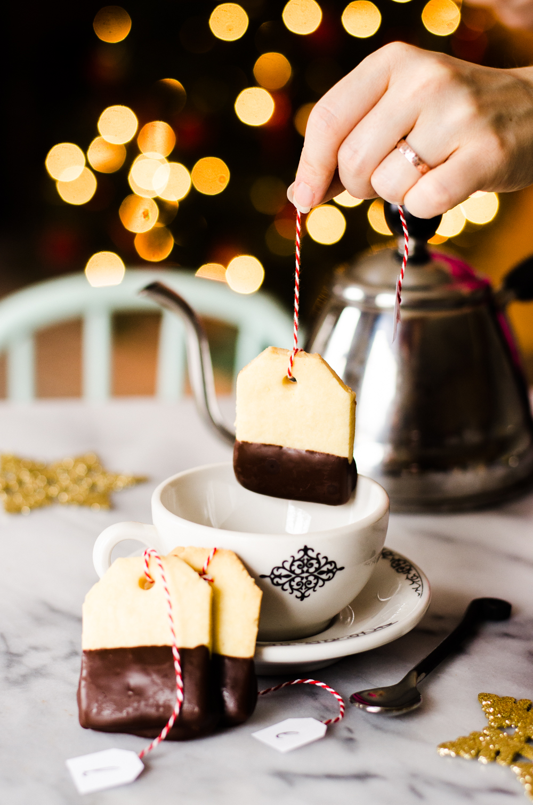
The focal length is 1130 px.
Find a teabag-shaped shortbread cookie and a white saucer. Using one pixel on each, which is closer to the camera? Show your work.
Teabag-shaped shortbread cookie: pixel (147, 652), depth ≈ 43.3 cm
White saucer: pixel (356, 620), depth ≈ 49.5 cm
Compare the depths: 43.3 < 49.5
Closer: teabag-shaped shortbread cookie
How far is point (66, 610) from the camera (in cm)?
53.6
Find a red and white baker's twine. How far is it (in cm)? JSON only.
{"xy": [174, 642], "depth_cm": 43.0}
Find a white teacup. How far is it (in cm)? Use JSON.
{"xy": [269, 542], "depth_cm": 45.1}
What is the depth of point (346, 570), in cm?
46.7
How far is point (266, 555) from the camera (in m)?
0.452
